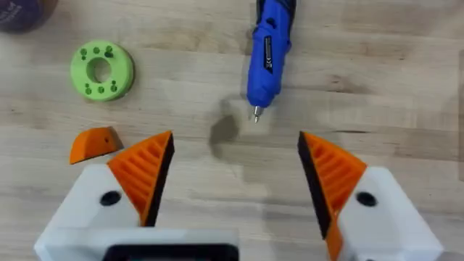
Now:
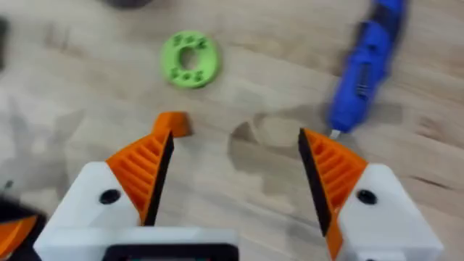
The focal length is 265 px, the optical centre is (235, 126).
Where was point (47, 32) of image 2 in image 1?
out of view
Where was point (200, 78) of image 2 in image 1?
[116, 88]
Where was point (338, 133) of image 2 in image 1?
[262, 108]
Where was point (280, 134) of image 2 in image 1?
[210, 122]
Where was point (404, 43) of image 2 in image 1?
[300, 11]
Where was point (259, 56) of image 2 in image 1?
[171, 52]
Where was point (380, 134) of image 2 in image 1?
[299, 100]
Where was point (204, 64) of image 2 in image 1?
[116, 72]
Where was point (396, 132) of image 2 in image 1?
[313, 94]
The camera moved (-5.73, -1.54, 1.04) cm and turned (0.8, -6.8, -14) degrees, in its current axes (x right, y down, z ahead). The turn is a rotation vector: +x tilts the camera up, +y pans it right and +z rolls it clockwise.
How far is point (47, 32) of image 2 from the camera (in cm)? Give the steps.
In image 1: out of view, so can't triangulate
Depth by eye ≈ 45.6 cm
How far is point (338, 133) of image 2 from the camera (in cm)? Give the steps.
In image 1: (262, 108)
Lens distortion: small
Without the rotation = (262, 108) rotated by (-0.8, 6.8, 14) degrees = (297, 122)
Disparity in x = 297 - 338 = -41 px
Pixels from centre = 297 - 235 = 62 px
Depth = (focal length · move right - pixels from centre · move ahead) / disparity = (265 · (-5.73) - 62 · 1.04) / (-41) = (-1518.45 - 64.48) / (-41) = -1582.93 / (-41) = 38.6 cm
